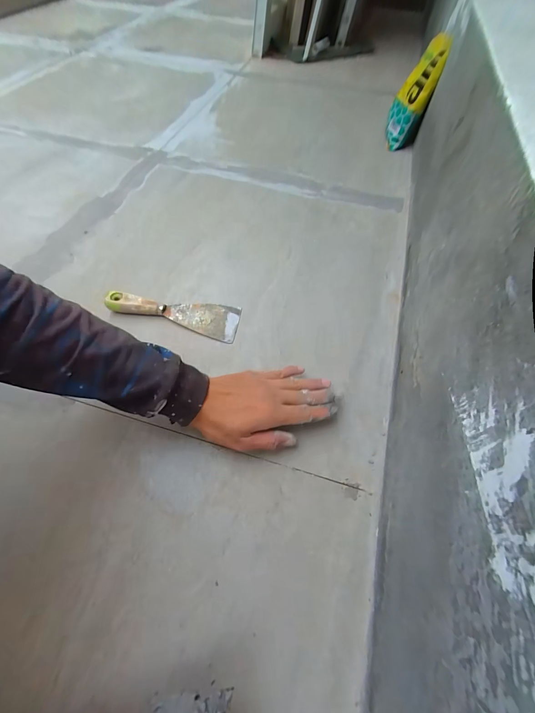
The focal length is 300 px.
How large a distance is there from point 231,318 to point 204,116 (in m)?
0.741

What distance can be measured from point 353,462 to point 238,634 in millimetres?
203

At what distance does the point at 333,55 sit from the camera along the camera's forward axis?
1.275 metres

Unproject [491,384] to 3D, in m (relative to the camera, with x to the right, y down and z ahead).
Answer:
(0.148, 0.019, 0.195)

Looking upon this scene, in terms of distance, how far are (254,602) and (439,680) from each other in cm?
17.1

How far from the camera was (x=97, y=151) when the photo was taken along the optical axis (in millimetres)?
726

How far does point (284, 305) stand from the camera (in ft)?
1.605

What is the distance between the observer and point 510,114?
0.275 metres

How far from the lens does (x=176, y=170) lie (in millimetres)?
691

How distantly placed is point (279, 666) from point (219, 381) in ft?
0.889

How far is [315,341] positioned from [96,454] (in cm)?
32.6

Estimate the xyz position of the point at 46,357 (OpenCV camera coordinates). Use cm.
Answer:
(-19.5, 0.1, 26.1)

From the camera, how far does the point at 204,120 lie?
829 millimetres

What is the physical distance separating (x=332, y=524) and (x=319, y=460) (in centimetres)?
6.8

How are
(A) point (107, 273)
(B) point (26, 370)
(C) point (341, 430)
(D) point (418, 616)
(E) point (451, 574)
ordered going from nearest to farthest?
1. (E) point (451, 574)
2. (D) point (418, 616)
3. (B) point (26, 370)
4. (C) point (341, 430)
5. (A) point (107, 273)

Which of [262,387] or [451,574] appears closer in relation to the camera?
[451,574]

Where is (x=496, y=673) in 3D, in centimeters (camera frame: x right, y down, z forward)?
(10.6, 14.6, 13.6)

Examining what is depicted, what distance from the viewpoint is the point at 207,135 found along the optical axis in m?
0.775

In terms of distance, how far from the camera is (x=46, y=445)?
14.04 inches

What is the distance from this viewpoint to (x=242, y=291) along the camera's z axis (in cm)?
51.3

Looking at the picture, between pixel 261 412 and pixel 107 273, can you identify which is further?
pixel 107 273

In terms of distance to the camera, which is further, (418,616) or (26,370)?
(26,370)

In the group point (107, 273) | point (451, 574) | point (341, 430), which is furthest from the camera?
point (107, 273)
